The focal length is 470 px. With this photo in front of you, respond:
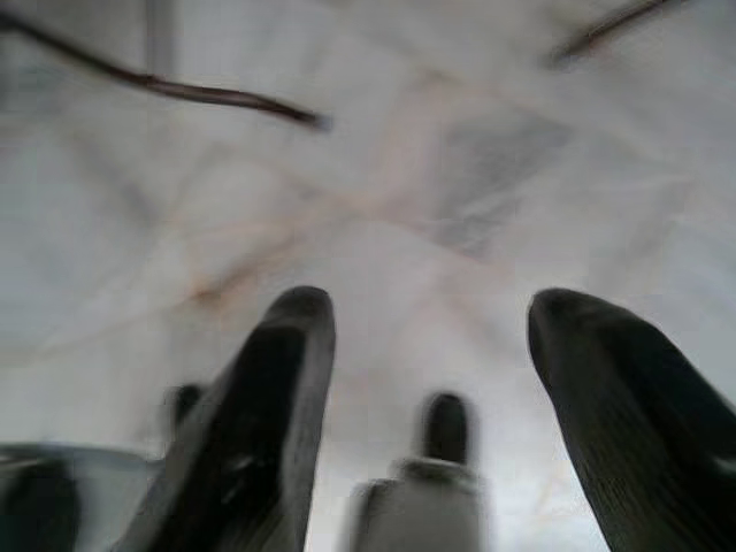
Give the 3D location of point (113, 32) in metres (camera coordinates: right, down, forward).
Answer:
(-0.473, -0.440, 0.857)

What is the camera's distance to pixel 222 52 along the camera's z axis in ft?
2.665

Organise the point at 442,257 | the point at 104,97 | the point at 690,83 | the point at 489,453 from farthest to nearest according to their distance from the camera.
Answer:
the point at 104,97, the point at 690,83, the point at 442,257, the point at 489,453

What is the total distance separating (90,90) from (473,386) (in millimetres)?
836

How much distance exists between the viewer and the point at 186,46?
0.826 meters

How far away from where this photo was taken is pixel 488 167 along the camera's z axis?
70.2cm

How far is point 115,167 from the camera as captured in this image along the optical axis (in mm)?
813

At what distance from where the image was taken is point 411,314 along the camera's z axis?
65.3 centimetres

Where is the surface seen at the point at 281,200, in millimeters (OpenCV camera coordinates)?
(-141, -113, 741)

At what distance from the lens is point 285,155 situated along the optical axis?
0.759m

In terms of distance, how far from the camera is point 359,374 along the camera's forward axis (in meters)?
0.646

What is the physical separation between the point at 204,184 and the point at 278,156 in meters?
0.135

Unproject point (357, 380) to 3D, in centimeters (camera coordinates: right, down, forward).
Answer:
(-1.8, 14.9, 64.4)

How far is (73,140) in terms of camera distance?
0.834 metres

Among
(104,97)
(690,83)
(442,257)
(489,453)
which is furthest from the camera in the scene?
(104,97)

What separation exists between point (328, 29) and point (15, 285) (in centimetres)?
69.8

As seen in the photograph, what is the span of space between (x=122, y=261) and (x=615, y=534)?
844 mm

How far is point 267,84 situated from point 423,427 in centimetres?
60.2

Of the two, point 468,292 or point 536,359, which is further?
point 468,292

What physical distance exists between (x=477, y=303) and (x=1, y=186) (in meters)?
0.858

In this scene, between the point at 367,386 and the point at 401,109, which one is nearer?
the point at 367,386

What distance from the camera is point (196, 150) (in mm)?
790
